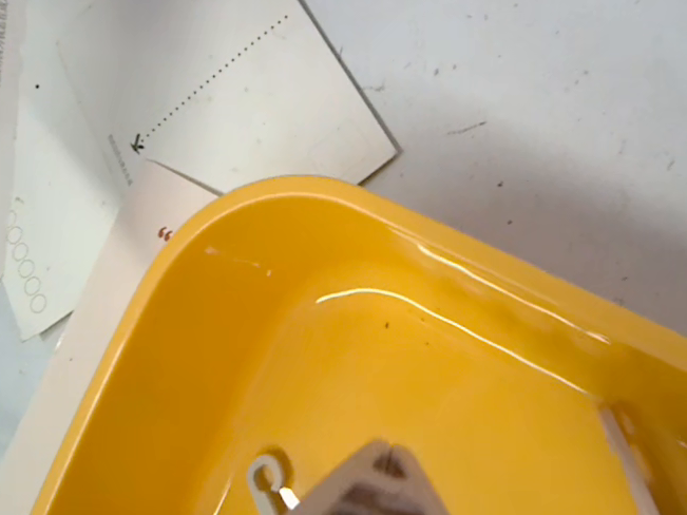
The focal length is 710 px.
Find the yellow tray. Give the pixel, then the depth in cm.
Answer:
[311, 207], 18.3 cm

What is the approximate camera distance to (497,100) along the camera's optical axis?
0.232m

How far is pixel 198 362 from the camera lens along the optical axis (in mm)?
217

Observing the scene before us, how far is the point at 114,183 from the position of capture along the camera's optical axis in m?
0.283

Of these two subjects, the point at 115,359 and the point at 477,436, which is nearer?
the point at 115,359

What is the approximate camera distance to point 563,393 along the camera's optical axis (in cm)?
20.8

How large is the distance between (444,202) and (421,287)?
3.0 cm

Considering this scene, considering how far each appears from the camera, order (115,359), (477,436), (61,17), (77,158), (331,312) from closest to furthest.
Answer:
(115,359)
(477,436)
(331,312)
(77,158)
(61,17)

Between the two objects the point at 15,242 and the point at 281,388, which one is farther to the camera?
the point at 15,242

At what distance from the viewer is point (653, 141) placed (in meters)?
0.212

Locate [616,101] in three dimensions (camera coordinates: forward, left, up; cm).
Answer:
(21.8, -8.4, 4.6)

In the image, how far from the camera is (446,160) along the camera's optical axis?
23.5cm

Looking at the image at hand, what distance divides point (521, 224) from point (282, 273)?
7.6 centimetres

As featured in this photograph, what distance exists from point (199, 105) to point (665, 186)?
0.168 metres

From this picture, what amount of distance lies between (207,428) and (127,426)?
35 millimetres

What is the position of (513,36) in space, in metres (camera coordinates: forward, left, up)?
(0.233, -0.056, 0.070)

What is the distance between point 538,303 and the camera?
0.504ft

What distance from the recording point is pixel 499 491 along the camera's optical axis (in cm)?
21.0
